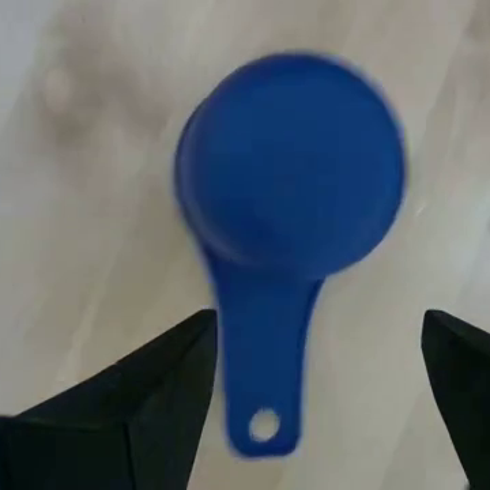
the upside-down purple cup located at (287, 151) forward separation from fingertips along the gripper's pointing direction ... 2.9 cm
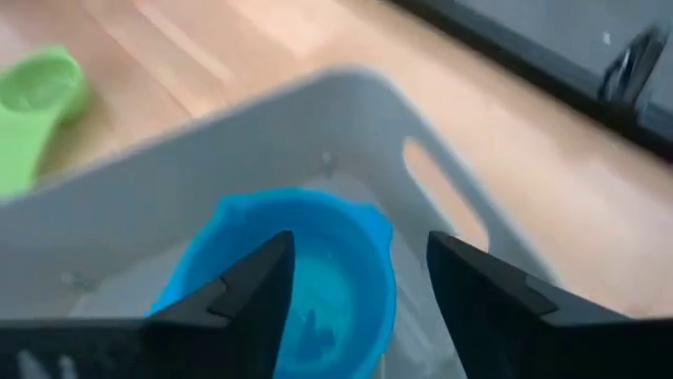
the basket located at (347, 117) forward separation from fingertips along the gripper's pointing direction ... 7.9 cm
